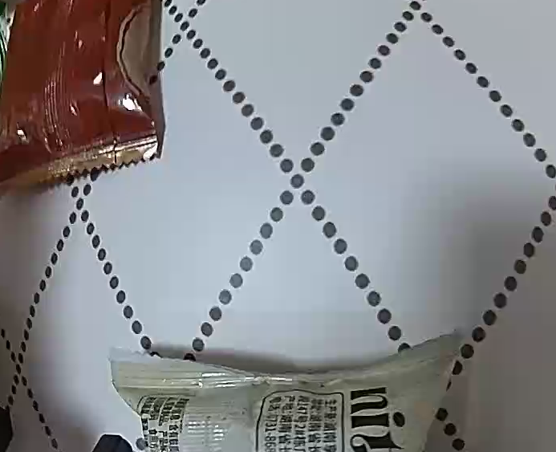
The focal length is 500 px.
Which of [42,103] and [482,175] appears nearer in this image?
[482,175]

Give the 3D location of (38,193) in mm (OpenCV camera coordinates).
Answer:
(-75, -13, 144)

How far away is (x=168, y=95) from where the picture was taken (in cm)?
13.6

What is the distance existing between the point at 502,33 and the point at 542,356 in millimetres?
86

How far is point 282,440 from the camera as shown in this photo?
8.8 cm

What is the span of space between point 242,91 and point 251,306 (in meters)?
0.06

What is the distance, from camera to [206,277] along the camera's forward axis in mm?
124

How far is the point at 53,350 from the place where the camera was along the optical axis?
13.6 centimetres

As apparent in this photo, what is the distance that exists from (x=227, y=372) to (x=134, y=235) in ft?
0.15

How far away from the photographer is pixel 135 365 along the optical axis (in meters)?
0.12

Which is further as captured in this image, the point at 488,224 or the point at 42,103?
the point at 42,103

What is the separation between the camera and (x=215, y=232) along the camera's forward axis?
125mm

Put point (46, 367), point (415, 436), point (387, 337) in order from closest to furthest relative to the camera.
point (415, 436) < point (387, 337) < point (46, 367)

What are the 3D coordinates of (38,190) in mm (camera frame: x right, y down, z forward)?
(-75, -13, 144)

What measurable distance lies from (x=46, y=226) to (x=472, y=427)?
13.2 cm

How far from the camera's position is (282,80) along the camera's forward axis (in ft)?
0.42

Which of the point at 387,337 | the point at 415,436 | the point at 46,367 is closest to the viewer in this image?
the point at 415,436

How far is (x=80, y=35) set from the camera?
0.14 m

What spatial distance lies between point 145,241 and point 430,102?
0.271ft

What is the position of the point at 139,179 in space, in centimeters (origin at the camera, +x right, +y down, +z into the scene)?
(-3.8, -1.4, 13.3)

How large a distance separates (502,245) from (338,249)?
40mm

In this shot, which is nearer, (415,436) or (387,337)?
(415,436)

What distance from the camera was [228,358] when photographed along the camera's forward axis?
11.8cm
